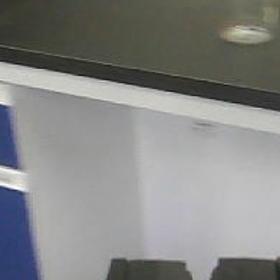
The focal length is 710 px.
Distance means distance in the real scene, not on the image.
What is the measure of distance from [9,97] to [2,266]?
12.94 inches

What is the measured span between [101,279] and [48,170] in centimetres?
27.5

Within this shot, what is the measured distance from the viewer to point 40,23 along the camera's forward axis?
1.031m

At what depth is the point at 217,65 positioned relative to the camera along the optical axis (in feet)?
2.854

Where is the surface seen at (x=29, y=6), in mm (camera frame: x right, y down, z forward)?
(-167, -203, 1097)

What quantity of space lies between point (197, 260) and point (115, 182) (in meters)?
0.235

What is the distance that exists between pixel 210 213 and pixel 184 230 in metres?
0.078

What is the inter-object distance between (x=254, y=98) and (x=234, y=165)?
46.6 centimetres

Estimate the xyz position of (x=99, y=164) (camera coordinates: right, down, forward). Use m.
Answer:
(-0.069, 0.044, 1.262)

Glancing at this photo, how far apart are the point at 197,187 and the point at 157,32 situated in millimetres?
432

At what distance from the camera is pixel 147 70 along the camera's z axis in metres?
0.868

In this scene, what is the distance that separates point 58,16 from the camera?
1.053 metres

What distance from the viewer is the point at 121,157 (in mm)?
1326

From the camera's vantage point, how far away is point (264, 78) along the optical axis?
2.728 ft

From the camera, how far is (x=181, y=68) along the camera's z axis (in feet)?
2.843

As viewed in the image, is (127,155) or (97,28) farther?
(127,155)

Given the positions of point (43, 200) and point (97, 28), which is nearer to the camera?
point (97, 28)

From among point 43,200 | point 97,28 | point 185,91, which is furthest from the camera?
point 43,200

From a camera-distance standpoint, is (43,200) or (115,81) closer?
(115,81)

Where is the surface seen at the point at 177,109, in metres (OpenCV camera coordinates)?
(0.046, -0.037, 0.870)

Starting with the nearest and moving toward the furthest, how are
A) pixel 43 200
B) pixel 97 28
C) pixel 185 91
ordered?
pixel 185 91 < pixel 97 28 < pixel 43 200

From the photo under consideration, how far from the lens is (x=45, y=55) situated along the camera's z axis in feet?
3.058

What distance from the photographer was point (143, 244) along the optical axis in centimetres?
145.0
